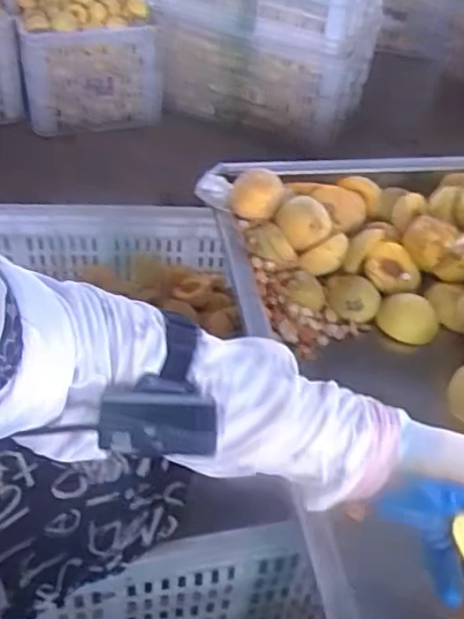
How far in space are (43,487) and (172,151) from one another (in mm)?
1219

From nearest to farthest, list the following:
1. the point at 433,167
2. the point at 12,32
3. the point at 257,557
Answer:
the point at 257,557, the point at 433,167, the point at 12,32

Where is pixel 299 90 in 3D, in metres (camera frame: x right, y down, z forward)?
(0.165, -0.533, 1.605)

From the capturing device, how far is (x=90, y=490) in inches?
22.65

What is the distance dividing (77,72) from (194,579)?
1.32 m

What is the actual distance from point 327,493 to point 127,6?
149.3cm

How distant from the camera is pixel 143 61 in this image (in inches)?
62.77

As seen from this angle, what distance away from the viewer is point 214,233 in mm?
1068

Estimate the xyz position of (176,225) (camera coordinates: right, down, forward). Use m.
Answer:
(-0.089, -0.135, 1.060)

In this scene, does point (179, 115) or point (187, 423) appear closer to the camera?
point (187, 423)

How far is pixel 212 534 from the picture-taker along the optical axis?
674 millimetres

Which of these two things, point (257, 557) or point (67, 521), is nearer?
point (67, 521)

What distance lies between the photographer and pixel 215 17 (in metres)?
1.59

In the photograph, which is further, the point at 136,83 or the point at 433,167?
the point at 136,83

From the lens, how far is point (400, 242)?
76.3cm

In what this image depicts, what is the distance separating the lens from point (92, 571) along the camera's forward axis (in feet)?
1.94

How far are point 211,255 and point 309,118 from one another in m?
0.71

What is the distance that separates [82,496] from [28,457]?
5.7 centimetres

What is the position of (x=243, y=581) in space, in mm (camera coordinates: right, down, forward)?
(12, 287, 719)

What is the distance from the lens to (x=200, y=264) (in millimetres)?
1112

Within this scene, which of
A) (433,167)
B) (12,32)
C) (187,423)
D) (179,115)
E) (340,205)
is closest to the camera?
(187,423)

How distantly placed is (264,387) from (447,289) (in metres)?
0.39

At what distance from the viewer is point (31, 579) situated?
0.55m
